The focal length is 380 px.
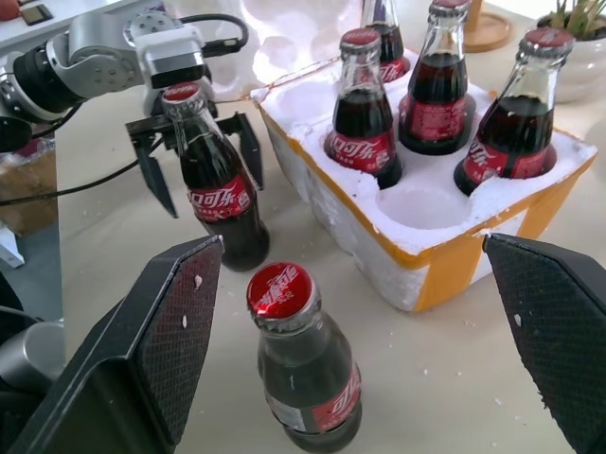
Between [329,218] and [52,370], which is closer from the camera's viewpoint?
[329,218]

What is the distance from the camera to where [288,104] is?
1.179 ft

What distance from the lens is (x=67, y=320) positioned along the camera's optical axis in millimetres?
364

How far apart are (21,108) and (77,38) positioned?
98 millimetres

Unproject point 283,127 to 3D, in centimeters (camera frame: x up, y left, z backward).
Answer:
(9.0, 1.3, -33.4)

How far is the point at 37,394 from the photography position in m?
0.430

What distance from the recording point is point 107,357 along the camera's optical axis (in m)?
0.056

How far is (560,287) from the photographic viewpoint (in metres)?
0.072

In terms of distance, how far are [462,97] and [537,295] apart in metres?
0.266

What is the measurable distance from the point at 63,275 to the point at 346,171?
32.4cm

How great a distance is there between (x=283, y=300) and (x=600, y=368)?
0.102m

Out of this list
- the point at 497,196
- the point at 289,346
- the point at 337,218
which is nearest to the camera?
the point at 289,346

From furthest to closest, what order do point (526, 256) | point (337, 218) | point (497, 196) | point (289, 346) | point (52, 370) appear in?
point (52, 370) > point (337, 218) > point (497, 196) > point (289, 346) > point (526, 256)

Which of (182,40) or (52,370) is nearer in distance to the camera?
(182,40)

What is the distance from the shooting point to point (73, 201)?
18.78 inches

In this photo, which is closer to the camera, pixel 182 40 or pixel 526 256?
pixel 526 256

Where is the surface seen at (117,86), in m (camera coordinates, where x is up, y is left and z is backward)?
(0.133, 0.171, -0.350)

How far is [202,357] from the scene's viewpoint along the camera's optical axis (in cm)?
8.3

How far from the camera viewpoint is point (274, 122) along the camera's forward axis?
1.133 feet

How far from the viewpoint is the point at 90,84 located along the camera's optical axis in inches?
13.47

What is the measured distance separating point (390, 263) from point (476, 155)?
0.103 m

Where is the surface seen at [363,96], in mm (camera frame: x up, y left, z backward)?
(94, -46, -265)

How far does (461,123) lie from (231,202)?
0.204 metres
